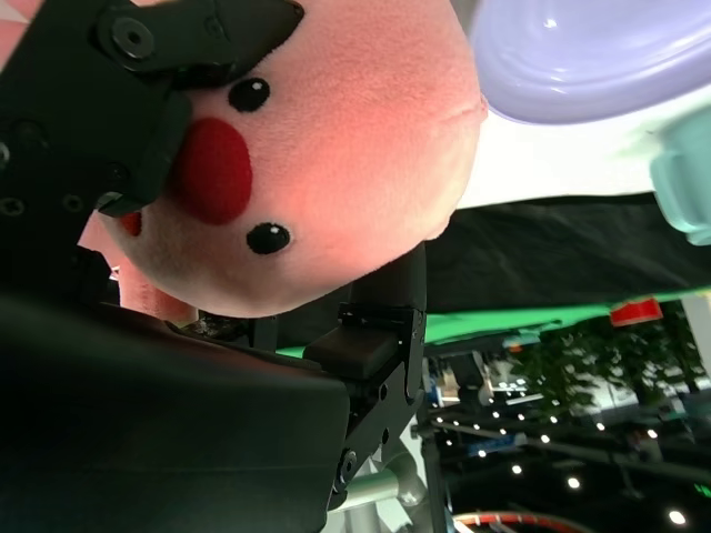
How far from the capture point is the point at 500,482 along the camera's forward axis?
4.83 m

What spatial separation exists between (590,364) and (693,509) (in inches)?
57.48

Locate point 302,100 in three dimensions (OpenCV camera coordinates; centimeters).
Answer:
(-1.0, -3.1, 8.1)

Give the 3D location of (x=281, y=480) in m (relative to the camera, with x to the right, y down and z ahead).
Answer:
(-0.013, 0.036, 0.075)

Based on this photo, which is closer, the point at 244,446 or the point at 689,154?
the point at 244,446

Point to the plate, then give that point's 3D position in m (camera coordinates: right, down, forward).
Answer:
(600, 57), at (0.131, -0.116, 0.235)

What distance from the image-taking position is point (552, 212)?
769mm

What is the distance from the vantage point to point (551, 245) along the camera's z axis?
79.7 centimetres

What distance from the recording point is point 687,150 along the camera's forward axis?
338mm

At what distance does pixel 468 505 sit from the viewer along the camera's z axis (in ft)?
15.75

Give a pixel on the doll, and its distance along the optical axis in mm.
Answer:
[334,167], 84 mm

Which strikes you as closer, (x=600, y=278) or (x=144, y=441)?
(x=144, y=441)

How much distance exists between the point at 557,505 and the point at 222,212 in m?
5.58

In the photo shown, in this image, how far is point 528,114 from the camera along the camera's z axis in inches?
10.12

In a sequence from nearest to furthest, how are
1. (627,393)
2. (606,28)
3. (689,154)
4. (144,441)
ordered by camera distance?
(144,441) < (606,28) < (689,154) < (627,393)

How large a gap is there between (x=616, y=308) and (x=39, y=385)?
1.02m

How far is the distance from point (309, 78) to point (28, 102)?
4.4cm

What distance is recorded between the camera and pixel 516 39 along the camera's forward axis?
8.43 inches

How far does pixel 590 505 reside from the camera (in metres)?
4.36
